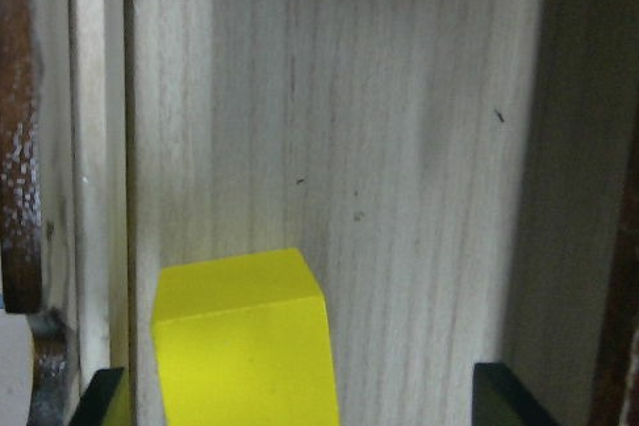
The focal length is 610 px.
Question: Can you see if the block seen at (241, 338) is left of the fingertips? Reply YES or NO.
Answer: YES

